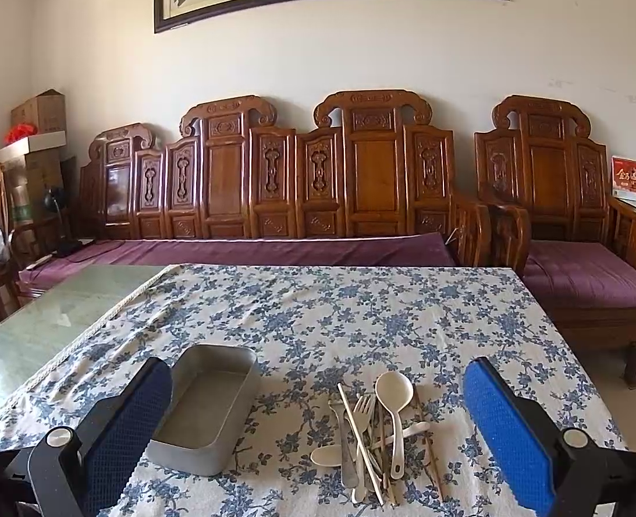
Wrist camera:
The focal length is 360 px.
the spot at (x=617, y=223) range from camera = 1181mm.
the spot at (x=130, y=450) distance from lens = 75mm.
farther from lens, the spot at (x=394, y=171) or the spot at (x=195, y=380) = The spot at (x=394, y=171).
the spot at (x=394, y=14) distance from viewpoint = 1335mm.
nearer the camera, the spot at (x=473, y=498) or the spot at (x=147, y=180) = The spot at (x=473, y=498).
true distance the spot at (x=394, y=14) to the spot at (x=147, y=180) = 1507mm.
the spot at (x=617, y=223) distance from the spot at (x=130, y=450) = 1787mm.
